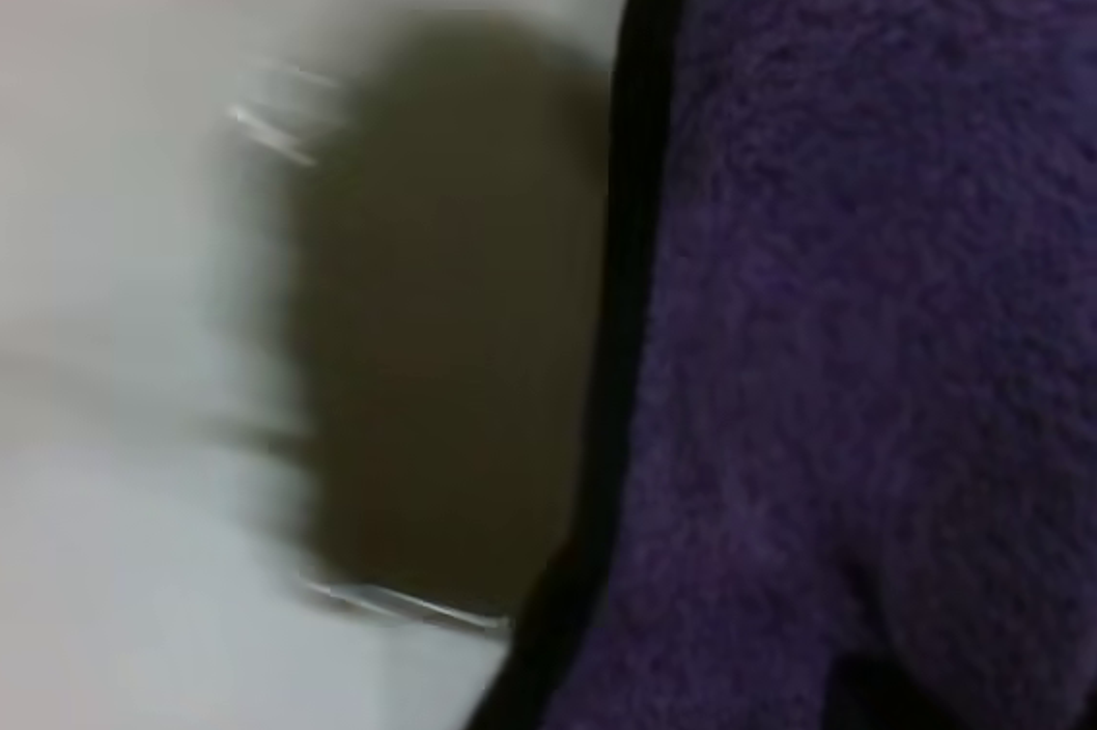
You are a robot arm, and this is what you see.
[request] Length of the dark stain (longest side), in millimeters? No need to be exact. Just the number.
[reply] 75
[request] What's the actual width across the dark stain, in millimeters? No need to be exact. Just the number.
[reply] 40
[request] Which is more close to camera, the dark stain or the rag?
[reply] rag
